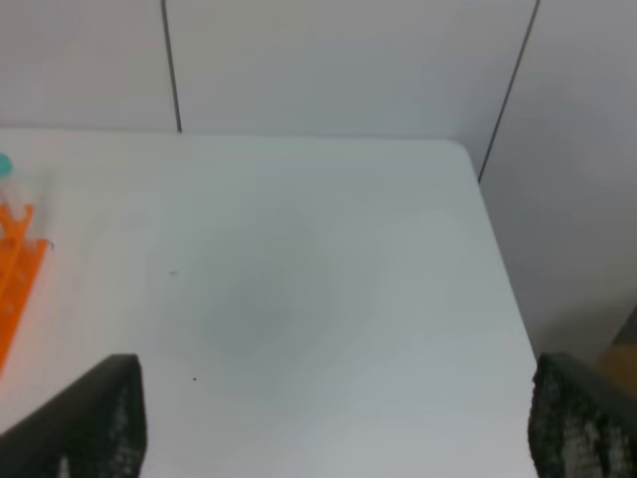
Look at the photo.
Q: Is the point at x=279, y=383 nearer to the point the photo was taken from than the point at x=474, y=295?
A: Yes
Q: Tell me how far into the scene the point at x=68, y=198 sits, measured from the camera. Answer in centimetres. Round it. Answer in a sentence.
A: The camera sees the point at x=68, y=198 at a depth of 66 centimetres.
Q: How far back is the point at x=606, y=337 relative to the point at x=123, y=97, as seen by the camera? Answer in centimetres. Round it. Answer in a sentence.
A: Relative to the camera, the point at x=606, y=337 is deeper than the point at x=123, y=97 by 43 centimetres.
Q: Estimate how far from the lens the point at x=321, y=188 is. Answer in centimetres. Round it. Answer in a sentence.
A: Seen from the camera, the point at x=321, y=188 lies at a depth of 70 centimetres.
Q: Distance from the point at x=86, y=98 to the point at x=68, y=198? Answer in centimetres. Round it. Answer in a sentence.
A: The real-world distance between the point at x=68, y=198 and the point at x=86, y=98 is approximately 13 centimetres.
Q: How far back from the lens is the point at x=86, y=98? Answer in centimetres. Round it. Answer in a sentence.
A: The point at x=86, y=98 appears at a camera distance of 71 centimetres.
